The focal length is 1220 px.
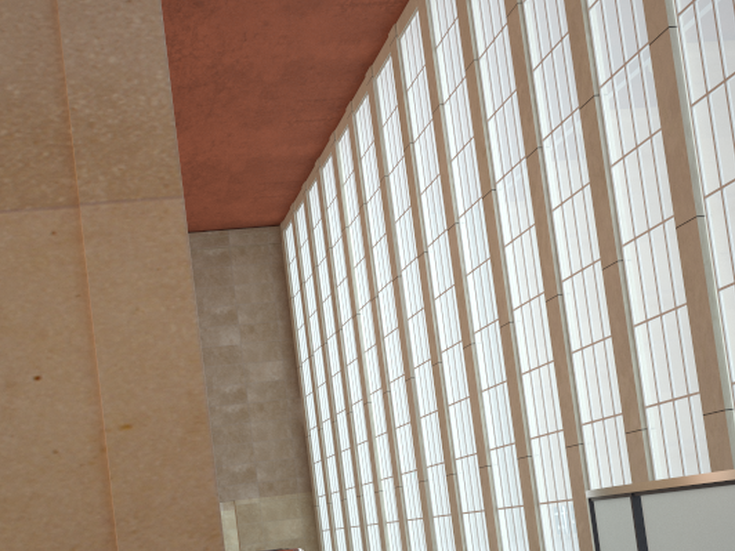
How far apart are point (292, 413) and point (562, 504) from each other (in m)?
32.6

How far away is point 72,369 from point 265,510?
54.6m

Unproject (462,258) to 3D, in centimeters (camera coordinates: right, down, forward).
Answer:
(268, -43, 3558)

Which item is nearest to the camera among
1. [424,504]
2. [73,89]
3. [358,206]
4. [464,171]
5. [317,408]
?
[73,89]

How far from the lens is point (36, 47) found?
6597 mm

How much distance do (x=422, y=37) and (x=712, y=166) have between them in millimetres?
16749

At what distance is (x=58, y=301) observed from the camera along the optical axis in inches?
249

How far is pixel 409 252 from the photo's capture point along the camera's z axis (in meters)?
41.0

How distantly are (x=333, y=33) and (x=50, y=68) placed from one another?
34500 mm

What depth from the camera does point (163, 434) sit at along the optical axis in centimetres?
625

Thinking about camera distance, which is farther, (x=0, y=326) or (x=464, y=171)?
(x=464, y=171)

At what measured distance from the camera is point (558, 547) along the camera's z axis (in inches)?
1182

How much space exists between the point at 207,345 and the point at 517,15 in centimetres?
3399

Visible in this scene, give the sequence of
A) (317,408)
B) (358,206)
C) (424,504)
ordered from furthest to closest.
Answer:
(317,408) > (358,206) > (424,504)

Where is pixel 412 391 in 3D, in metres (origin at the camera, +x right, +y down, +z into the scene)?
(1.52, 3.91, 41.32)

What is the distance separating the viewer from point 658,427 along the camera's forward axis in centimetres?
2470

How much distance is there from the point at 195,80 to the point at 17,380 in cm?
3727

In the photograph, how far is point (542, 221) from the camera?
29553mm

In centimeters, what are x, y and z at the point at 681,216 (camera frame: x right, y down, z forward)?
(572, -103, 2314)

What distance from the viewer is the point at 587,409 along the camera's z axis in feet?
91.7

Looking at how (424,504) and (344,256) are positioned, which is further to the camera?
(344,256)

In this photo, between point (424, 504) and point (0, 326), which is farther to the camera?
point (424, 504)

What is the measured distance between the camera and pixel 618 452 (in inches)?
1044
